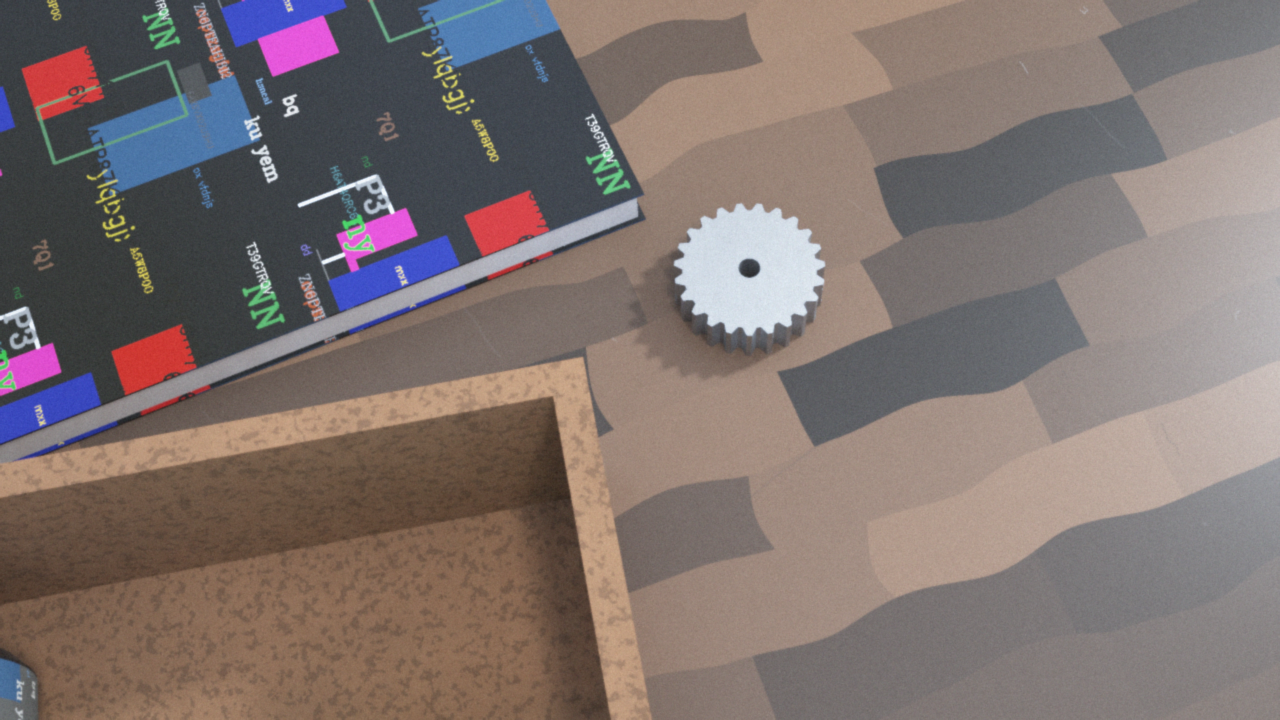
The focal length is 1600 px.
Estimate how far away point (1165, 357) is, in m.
0.484
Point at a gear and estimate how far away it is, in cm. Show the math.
Position in the image: (748, 279)
Edges: (675, 280), (823, 280)
Size in pixels = 823 - 675 = 148 px
True size ≈ 4.5 cm
Depth = focal length * true size / size in pixels = 1600 * 4.5 / 148 = 48.6 cm
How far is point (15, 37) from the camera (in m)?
0.531
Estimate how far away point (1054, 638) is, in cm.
44.8
